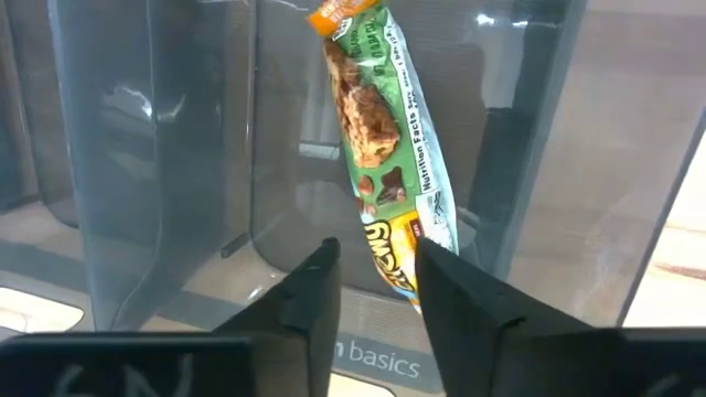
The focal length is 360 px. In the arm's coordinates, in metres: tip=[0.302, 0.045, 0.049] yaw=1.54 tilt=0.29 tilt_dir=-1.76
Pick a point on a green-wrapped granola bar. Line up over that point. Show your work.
Green-wrapped granola bar: at (380, 143)
Going straight down, the gripper lands at: (401, 219)
Offset right in the picture ~ -0.009 m
Offset up in the picture ~ 0.029 m
Picture right, in the arm's axes = (cos(yaw), sin(yaw)) = (cos(1.54), sin(1.54)) = (0.031, 1.000)
Picture up, in the arm's axes = (-sin(yaw), cos(yaw)) = (-1.000, 0.031)
Move = offset right * picture right + offset up * picture up = -0.009 * (0.031, 1.000) + 0.029 * (-1.000, 0.031) = (-0.029, -0.008) m
New position = tip + move = (0.302, 0.045) + (-0.029, -0.008) = (0.273, 0.037) m
Distance to move = sqrt((-0.029)**2 + (-0.008)**2) = 0.030 m
Lined up before the move (within 0.02 m)? 0.030 >= 0.02, so no
